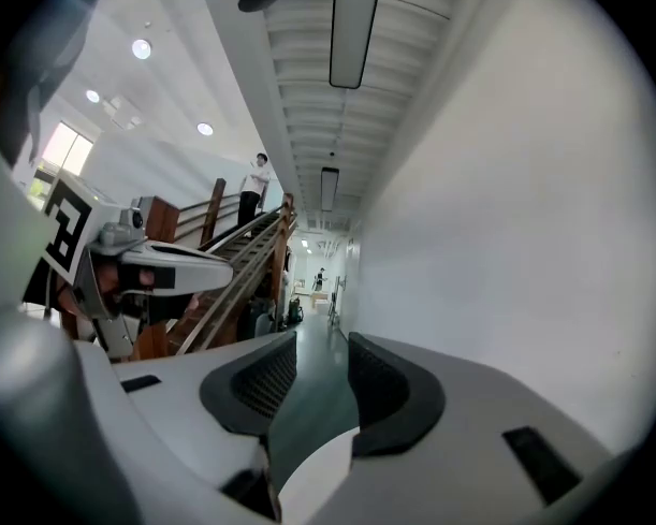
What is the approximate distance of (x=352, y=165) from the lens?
1970 millimetres

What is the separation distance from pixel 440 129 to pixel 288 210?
88.26 inches

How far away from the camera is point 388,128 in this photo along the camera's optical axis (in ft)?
4.18

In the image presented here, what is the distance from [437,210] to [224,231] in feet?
11.41

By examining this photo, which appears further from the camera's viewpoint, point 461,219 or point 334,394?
point 334,394

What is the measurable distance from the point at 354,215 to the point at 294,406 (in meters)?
3.18

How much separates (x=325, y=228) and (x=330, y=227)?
10.5 centimetres

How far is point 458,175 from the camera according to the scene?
0.58 meters

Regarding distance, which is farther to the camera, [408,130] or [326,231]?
[326,231]

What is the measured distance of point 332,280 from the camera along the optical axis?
3934 millimetres

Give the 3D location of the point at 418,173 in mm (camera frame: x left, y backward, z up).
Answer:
(-627, -954, 614)

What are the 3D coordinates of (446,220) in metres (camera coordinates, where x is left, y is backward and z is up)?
(-0.594, -0.698, 0.207)

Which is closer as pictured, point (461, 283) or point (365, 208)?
point (461, 283)

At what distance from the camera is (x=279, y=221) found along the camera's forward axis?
2396 millimetres

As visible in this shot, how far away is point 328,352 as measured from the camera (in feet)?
7.52

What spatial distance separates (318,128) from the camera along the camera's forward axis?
1.39 meters

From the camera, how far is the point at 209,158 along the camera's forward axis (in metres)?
2.08
